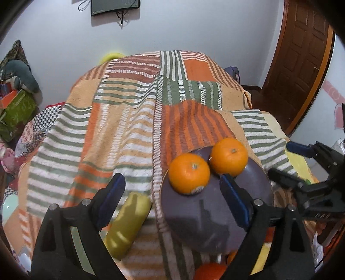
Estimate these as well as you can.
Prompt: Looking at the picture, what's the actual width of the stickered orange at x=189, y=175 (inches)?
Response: 2.5 in

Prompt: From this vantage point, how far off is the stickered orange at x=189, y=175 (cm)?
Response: 17.6 cm

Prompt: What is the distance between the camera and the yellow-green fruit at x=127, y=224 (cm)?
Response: 13.9 cm

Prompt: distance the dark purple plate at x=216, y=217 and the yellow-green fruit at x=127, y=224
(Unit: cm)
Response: 13.0 cm

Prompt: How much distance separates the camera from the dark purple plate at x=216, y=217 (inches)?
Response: 6.7 in

